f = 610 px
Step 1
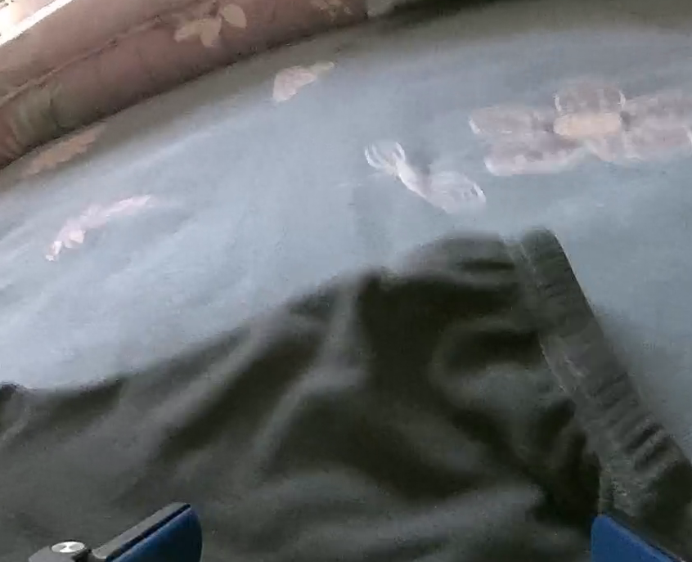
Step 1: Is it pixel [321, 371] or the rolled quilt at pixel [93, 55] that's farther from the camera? Looks like the rolled quilt at pixel [93, 55].
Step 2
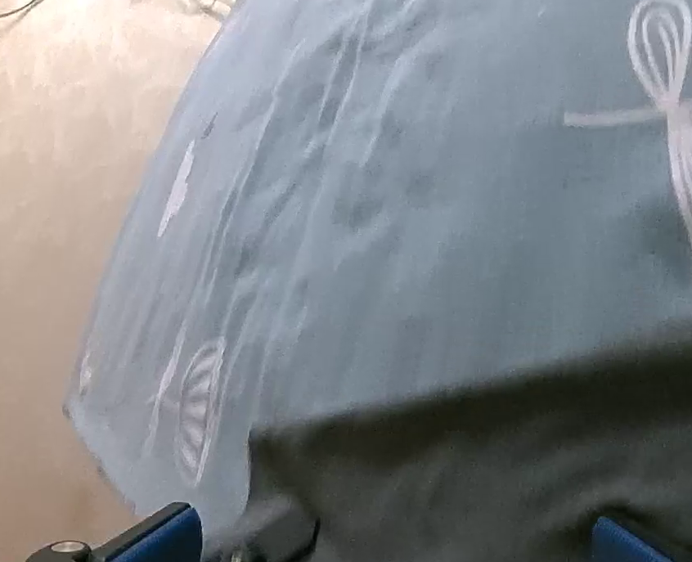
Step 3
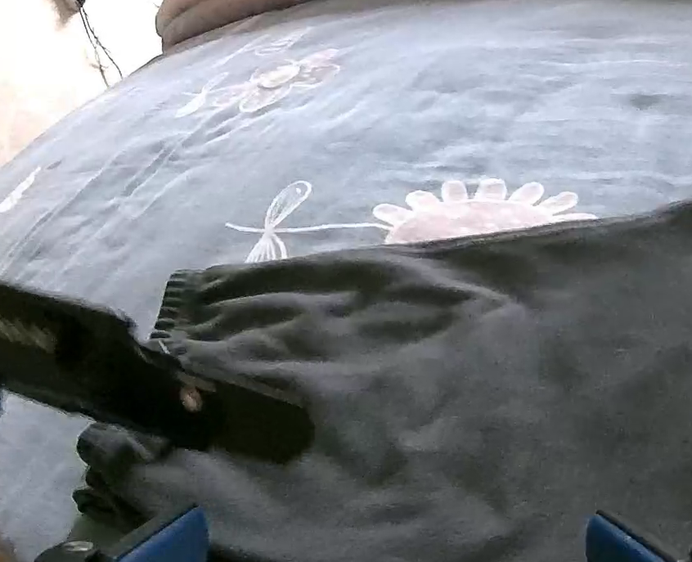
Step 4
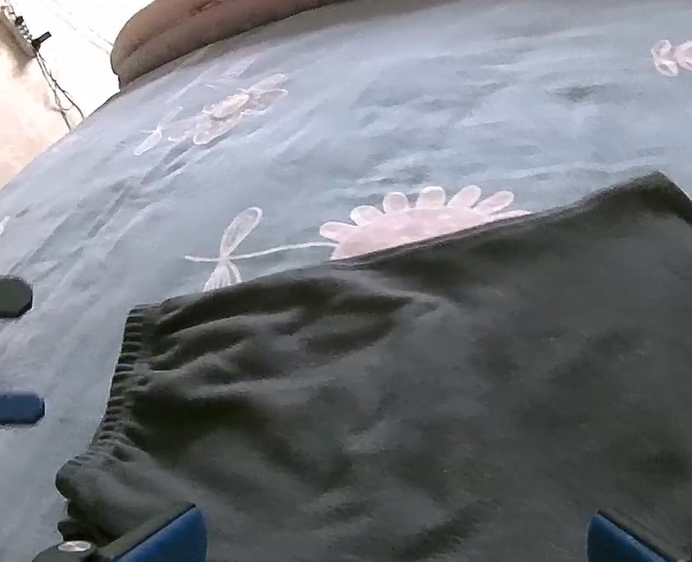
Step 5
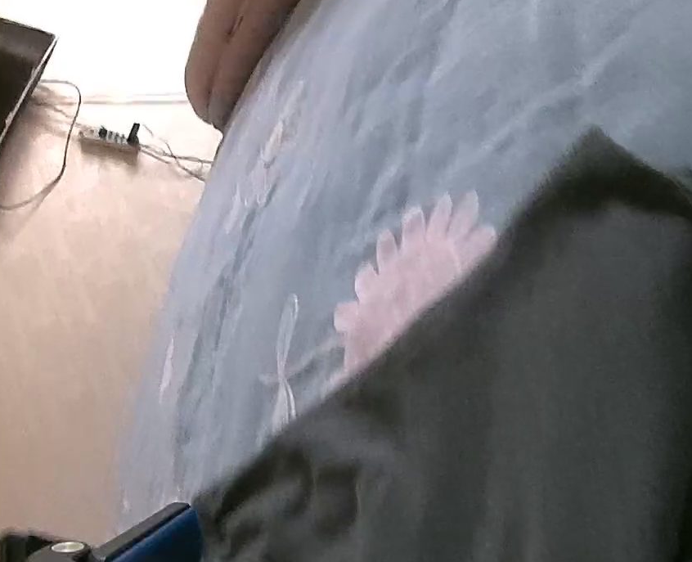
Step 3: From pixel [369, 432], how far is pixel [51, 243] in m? It comes to 0.492 metres.
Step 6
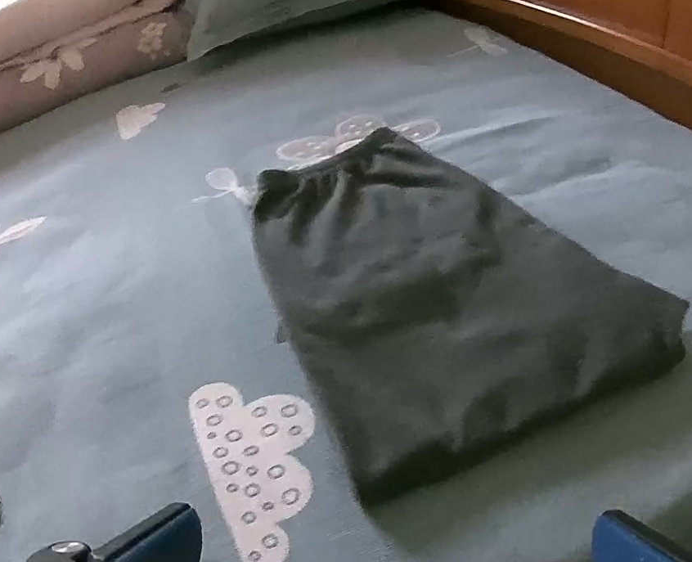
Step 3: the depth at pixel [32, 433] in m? Maybe 0.348 metres.
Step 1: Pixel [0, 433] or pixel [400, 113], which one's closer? Pretty sure it's pixel [0, 433].
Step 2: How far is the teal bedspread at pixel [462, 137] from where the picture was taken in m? It's about 0.266 metres away.
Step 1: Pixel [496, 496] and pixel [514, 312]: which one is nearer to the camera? Going with pixel [496, 496].
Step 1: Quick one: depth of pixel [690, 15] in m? Roughly 0.511 metres.
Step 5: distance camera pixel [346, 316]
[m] It's 0.342 metres away.
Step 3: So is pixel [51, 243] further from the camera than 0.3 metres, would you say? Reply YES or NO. YES
